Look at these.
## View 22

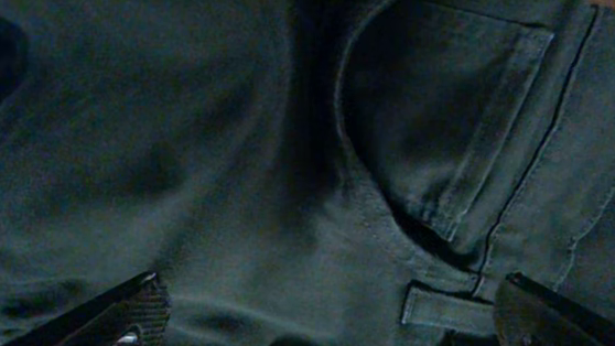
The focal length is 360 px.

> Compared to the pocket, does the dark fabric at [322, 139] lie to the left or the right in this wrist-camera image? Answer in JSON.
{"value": "left"}
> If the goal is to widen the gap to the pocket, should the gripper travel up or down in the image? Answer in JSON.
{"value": "down"}
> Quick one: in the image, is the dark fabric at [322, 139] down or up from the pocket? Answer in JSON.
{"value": "down"}
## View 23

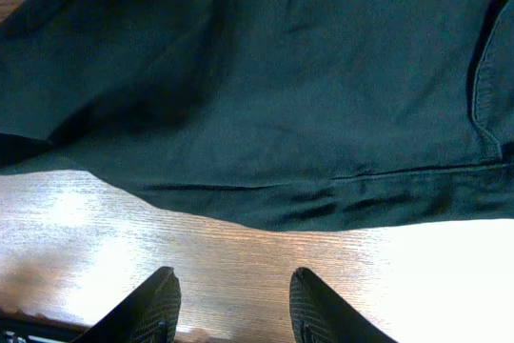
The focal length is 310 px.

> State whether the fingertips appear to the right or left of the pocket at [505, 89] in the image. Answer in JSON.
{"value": "left"}
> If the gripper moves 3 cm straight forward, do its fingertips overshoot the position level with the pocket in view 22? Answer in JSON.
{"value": false}
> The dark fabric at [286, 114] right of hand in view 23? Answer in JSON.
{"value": true}
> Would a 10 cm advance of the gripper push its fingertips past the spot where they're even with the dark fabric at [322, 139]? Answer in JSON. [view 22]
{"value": true}
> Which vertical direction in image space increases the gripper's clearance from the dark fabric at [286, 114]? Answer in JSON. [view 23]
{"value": "down"}
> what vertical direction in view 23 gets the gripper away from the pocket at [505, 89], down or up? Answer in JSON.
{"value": "down"}
